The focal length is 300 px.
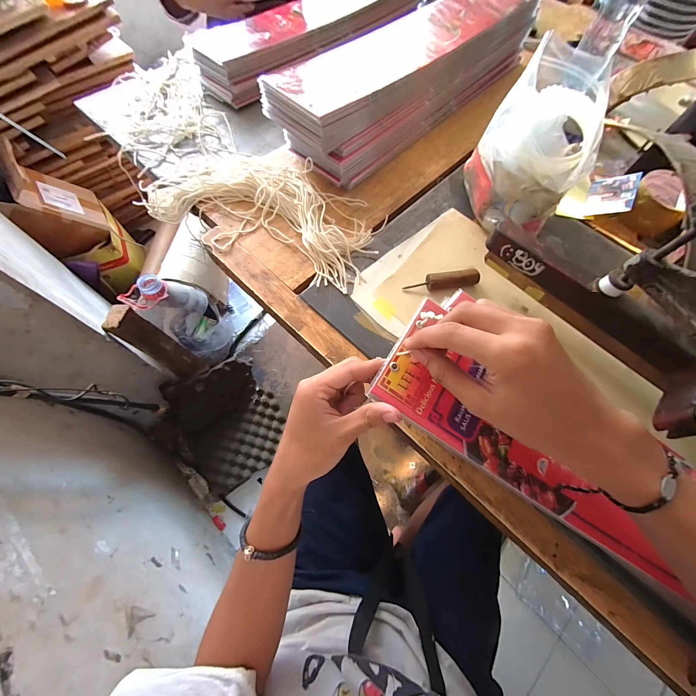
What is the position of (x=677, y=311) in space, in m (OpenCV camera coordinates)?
(0.283, -0.032, 0.259)

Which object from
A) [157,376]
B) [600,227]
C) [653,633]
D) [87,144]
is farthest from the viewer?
[87,144]

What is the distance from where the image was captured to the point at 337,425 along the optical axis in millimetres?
248

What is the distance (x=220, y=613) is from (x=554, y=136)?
63.1cm

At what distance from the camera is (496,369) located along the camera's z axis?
187 millimetres

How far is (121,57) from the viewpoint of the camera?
1063mm

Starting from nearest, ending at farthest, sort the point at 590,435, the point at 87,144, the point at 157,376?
1. the point at 590,435
2. the point at 157,376
3. the point at 87,144

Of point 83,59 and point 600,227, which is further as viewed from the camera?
point 83,59

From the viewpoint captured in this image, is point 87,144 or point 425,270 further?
point 87,144

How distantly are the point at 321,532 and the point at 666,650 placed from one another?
0.39 metres

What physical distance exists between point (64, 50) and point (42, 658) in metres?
1.53

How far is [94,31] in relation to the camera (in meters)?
0.96

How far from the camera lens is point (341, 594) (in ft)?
1.43

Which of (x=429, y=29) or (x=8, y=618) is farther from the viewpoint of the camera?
(x=429, y=29)

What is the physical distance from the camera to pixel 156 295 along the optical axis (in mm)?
873

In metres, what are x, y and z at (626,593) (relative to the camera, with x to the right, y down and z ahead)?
(0.259, 0.228, 0.279)

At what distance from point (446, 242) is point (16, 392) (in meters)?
0.69

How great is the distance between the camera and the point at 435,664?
0.39m

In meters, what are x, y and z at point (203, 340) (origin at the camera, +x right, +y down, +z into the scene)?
(-0.508, -0.026, 1.055)

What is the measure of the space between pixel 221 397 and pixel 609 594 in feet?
3.37

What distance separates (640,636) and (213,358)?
1189mm

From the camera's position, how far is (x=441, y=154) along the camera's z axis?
0.51 metres

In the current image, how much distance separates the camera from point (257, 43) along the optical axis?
54.4cm
